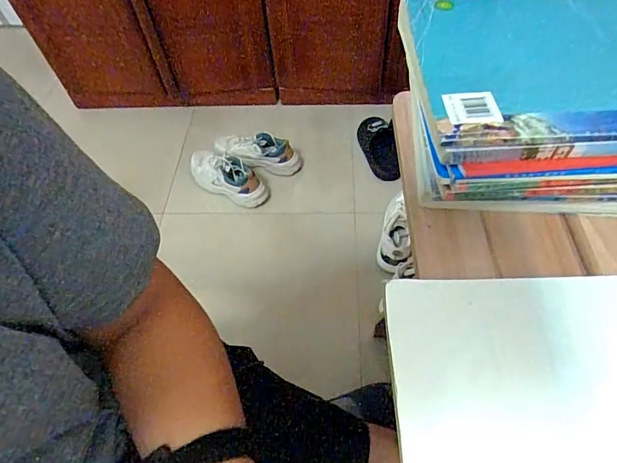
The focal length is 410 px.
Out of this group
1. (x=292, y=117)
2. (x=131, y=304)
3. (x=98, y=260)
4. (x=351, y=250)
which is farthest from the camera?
(x=292, y=117)

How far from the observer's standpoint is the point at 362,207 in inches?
50.95

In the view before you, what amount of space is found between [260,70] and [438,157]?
1067mm

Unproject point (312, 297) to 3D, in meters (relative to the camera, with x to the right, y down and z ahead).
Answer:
(0.012, 0.185, 1.168)

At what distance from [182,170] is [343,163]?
0.533 metres

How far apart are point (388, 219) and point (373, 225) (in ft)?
0.307

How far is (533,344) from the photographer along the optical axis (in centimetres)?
30.0

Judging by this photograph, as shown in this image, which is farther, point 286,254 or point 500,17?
point 286,254

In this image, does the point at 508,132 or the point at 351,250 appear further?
the point at 351,250

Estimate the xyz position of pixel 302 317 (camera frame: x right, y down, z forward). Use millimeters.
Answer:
(-14, 233, 1125)

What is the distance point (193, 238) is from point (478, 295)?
1.050 m

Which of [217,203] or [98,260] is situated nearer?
[98,260]

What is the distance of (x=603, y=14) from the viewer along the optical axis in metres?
0.412

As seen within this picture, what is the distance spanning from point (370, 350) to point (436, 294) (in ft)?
2.566

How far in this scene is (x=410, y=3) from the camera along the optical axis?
0.400 meters

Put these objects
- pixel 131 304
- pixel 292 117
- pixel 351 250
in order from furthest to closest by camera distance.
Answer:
pixel 292 117
pixel 351 250
pixel 131 304

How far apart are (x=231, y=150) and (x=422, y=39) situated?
3.342ft

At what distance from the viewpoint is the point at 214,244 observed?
1254mm

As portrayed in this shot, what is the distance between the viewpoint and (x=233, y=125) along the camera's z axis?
153.5cm

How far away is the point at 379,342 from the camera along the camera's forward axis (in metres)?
1.053

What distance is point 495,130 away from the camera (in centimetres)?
29.4

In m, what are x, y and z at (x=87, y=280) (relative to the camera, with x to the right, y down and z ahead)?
(-0.148, 0.033, 0.285)

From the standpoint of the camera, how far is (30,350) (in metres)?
0.242
